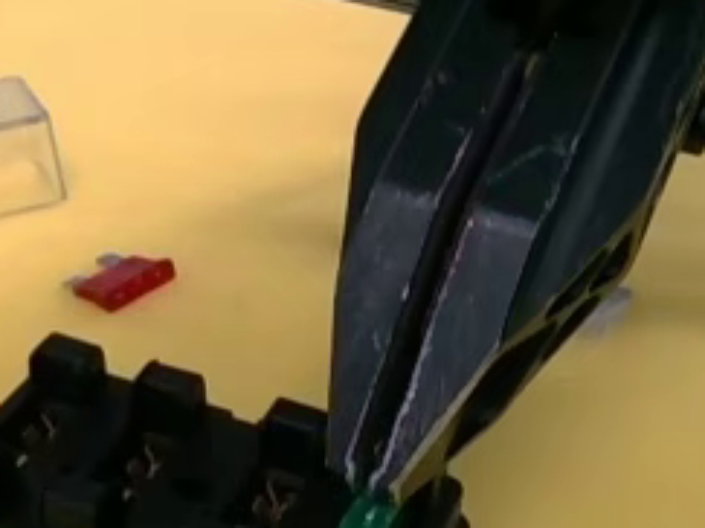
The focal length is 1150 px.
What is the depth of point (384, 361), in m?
0.122
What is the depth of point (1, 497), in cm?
13.8
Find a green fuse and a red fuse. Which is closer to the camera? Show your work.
Green fuse: at (372, 520), depth ≈ 12.3 cm
Red fuse: at (123, 279), depth ≈ 24.2 cm
Depths: 12.3 < 24.2
Closer: green fuse
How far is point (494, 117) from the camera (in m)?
0.125
